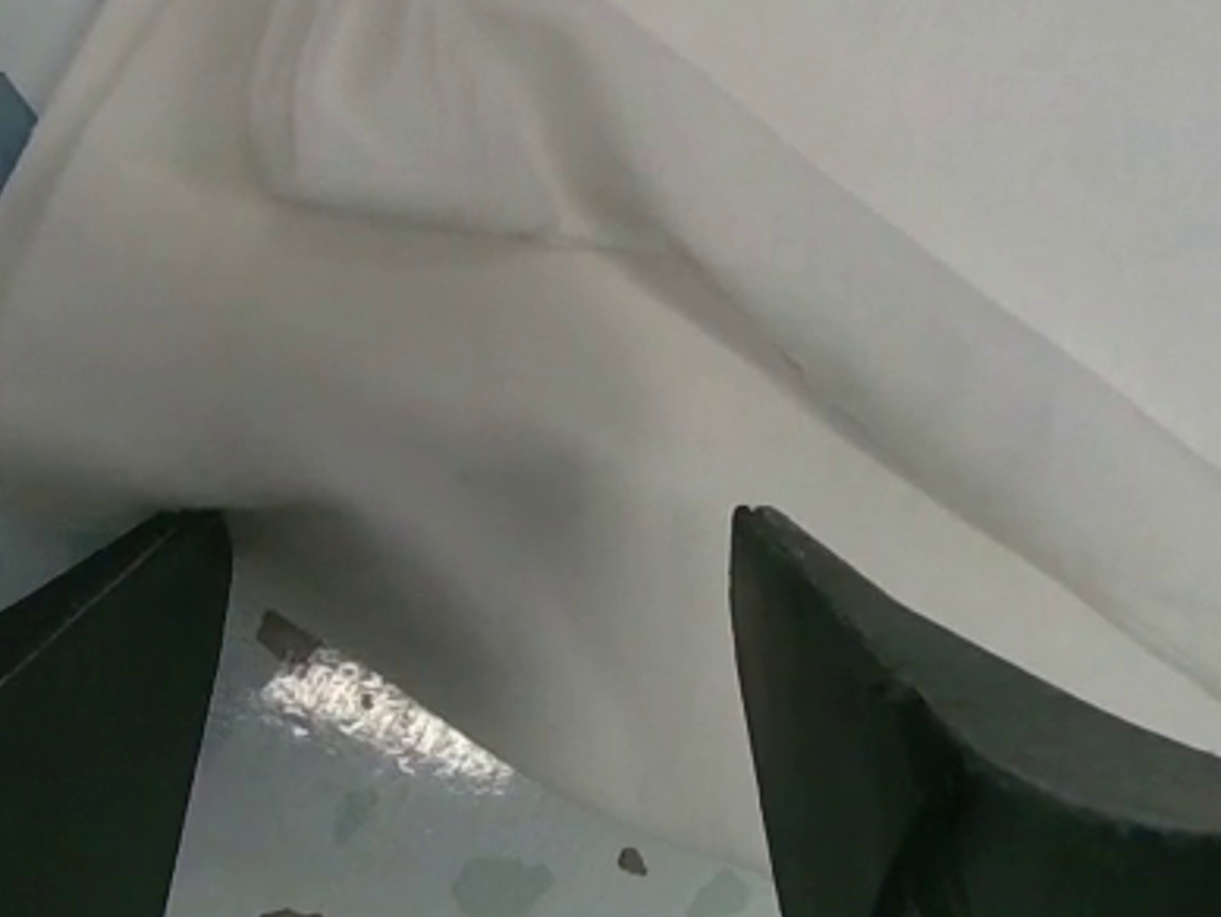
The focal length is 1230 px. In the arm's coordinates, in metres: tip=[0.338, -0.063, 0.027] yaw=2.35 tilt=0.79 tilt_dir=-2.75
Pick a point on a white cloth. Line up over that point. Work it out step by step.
White cloth: at (491, 434)
Going straight down, the gripper lands at: (437, 504)
Error right in the picture ~ 0.008 m
Error up in the picture ~ 0.008 m
Picture right, in the arm's axes = (cos(yaw), sin(yaw)) = (cos(2.35), sin(2.35)) = (-0.703, 0.711)
Picture up, in the arm's axes = (-sin(yaw), cos(yaw)) = (-0.711, -0.703)
Move = error right * picture right + error up * picture up = 0.008 * (-0.703, 0.711) + 0.008 * (-0.711, -0.703) = (-0.011, 0.000) m
Target = tip + move = (0.338, -0.063) + (-0.011, 0.000) = (0.327, -0.063) m
Length of the move = sqrt((-0.011)**2 + 0.000**2) = 0.011 m
Lined up already (within 0.02 m)? 0.011 < 0.02, so yes
